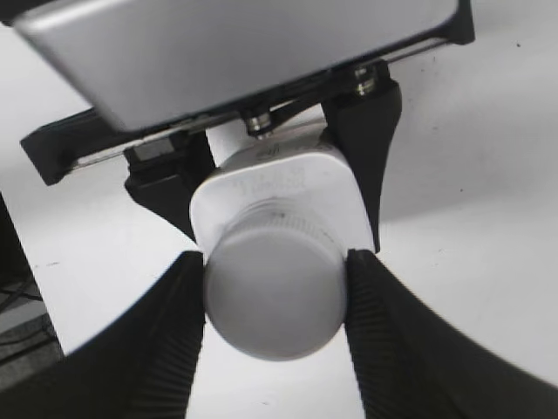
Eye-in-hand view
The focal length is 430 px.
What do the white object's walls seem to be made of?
They seem to be made of smooth plastic.
Any idea how wide the round cap at (275, 298) is? Use a full sentence.
A grasp on the round cap at (275, 298) requires a jaw opening of about 3.7 centimeters.
I want to know how far the round cap at (275, 298) is from the camera. Use a full sentence.
The depth of the round cap at (275, 298) is 11.2 centimeters.
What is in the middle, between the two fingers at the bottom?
It is a white object with a rounded end, like a bottle with a round cap.
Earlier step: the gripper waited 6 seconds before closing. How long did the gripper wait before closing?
6 seconds.
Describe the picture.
Black gripper fingers are around a white, round-ended object above a pale surface, with a grey and black device part at the top.
